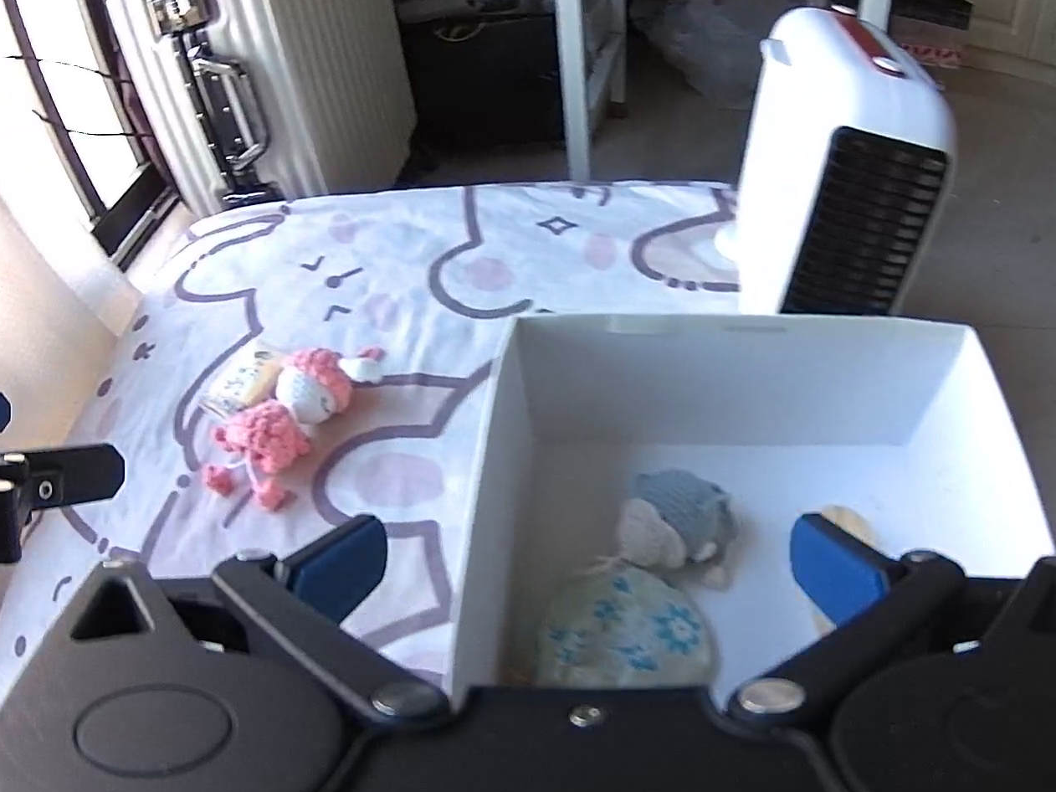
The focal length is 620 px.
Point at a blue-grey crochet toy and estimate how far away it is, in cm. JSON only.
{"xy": [675, 518], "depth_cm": 31.6}
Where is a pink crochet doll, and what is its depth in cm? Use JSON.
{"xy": [267, 435], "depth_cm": 36.4}
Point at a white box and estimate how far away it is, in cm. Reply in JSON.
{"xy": [880, 417], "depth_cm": 37.5}
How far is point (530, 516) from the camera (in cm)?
37.2
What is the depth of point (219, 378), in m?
0.43
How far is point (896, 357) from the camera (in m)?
0.33
